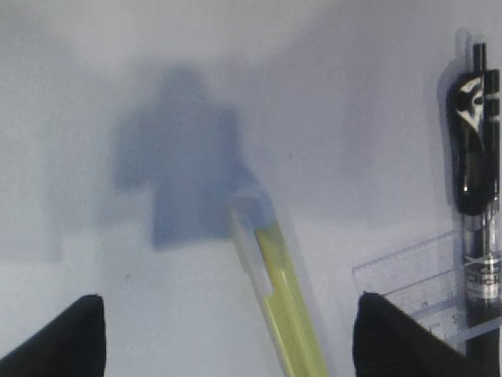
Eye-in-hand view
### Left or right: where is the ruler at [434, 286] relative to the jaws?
right

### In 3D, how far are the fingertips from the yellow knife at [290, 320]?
0.047 m

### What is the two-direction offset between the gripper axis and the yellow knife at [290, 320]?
right: 0.022 m, down: 0.023 m

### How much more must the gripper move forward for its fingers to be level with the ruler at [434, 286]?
0.051 m

